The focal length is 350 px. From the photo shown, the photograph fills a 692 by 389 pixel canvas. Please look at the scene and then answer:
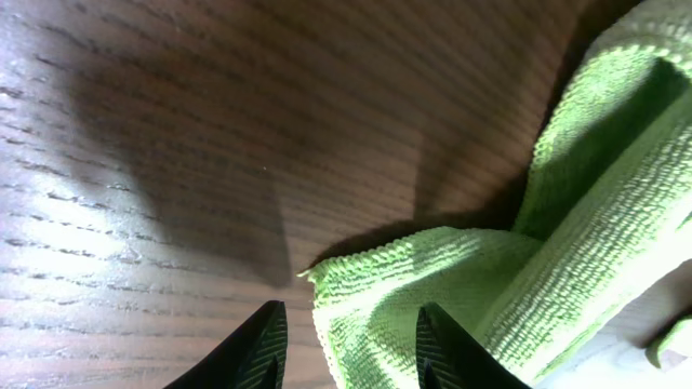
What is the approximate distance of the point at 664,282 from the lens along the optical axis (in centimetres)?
27.7

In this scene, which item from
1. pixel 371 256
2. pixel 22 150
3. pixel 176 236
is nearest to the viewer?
pixel 22 150

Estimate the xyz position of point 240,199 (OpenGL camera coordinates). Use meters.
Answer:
(-0.025, -0.001, -0.081)

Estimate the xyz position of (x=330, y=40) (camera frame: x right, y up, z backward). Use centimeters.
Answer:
(-0.4, 3.0, -6.8)

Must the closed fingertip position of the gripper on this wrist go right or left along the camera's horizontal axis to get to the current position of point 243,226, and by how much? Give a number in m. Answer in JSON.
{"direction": "left", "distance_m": 0.025}

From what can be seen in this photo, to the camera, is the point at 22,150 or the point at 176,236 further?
the point at 176,236

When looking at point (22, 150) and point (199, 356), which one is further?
point (199, 356)

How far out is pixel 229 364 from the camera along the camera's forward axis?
0.061 meters

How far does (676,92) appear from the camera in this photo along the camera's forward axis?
0.093 metres

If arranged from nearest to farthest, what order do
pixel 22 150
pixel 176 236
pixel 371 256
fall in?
1. pixel 22 150
2. pixel 176 236
3. pixel 371 256

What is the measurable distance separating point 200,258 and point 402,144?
0.058 m

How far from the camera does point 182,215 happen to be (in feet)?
0.254

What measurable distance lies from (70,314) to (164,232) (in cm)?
3.1

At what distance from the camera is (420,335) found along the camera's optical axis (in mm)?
91

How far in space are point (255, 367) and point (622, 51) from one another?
0.114 m

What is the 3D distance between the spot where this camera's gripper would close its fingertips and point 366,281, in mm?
13

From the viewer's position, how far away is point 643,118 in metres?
0.101

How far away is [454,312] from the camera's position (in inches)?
4.18

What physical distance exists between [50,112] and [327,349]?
3.74 inches

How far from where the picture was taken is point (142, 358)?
0.322ft

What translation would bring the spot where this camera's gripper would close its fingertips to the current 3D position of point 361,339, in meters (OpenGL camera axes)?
(0.005, -0.013, -0.018)

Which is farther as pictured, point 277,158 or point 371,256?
point 371,256

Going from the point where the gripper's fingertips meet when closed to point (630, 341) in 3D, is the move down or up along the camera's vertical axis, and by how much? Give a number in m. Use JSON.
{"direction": "down", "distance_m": 0.118}

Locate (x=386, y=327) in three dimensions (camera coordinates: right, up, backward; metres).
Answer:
(0.012, -0.042, -0.111)

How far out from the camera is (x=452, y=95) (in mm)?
87

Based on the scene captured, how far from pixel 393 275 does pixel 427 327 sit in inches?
1.00

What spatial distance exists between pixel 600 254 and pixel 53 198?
123mm
